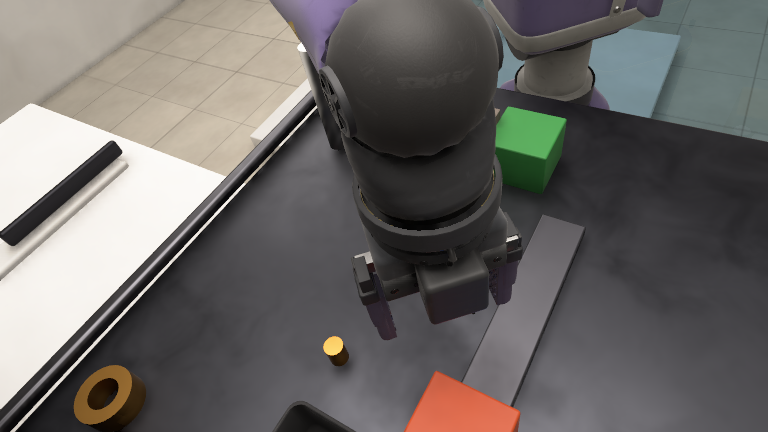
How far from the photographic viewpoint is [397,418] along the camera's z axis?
369mm

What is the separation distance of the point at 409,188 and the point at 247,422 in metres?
0.284

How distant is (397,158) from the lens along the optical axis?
19.2 cm

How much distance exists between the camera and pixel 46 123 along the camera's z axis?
0.790 metres

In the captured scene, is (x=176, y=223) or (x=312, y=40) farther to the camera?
(x=176, y=223)

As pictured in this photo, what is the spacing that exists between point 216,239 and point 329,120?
0.577 ft

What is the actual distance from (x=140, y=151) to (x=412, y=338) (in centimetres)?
51.2

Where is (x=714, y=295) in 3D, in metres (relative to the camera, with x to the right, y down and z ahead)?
(0.262, 0.063, 0.389)

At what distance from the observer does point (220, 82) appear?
7.789 ft

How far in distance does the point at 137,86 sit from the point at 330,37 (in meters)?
2.676

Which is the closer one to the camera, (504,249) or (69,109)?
(504,249)

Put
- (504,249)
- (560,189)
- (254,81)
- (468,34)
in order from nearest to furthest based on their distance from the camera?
(468,34)
(504,249)
(560,189)
(254,81)

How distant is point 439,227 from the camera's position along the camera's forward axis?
0.213 metres

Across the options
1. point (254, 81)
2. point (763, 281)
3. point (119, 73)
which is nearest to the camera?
point (763, 281)

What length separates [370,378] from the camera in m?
0.392

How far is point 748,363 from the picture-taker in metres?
0.353

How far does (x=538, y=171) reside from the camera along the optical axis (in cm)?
45.9

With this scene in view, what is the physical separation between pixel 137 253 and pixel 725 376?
0.584 m

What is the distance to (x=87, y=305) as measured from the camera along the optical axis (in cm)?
53.8

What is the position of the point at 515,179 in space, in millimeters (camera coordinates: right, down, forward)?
(130, -36, 483)

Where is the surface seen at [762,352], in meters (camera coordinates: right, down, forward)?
(0.275, 0.099, 0.356)

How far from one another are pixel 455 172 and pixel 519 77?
2.119 ft

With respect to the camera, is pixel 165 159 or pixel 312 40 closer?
pixel 312 40
